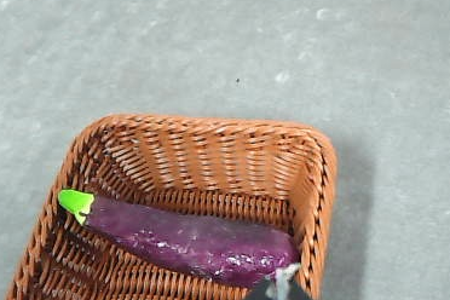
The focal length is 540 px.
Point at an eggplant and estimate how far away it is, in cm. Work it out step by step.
Position in the image: (230, 252)
Endpoints: (81, 224), (293, 263)
Span in the image = sqrt((293 - 81)^2 + (263 - 224)^2) = 216 px
True span: about 14.0 cm
Distance from the camera = focal length * true span / span in the image = 540 * 14.0 / 216 = 35.0 cm
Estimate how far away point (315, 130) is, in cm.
36.9
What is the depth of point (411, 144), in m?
0.430
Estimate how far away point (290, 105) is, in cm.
46.3
